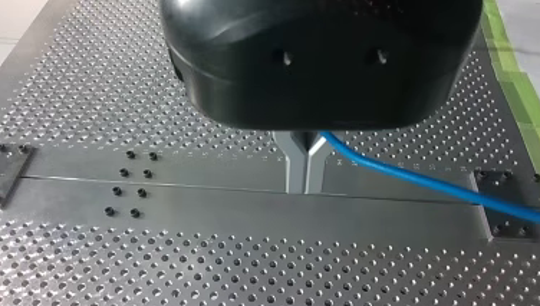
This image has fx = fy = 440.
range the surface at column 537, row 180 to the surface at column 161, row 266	47.6 centimetres
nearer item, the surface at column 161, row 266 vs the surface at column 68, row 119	the surface at column 161, row 266
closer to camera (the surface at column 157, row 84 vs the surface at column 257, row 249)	the surface at column 257, row 249
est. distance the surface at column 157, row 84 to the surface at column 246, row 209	27.2 centimetres
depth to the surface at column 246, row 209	52.4 centimetres
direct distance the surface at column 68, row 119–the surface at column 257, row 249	34.0 centimetres
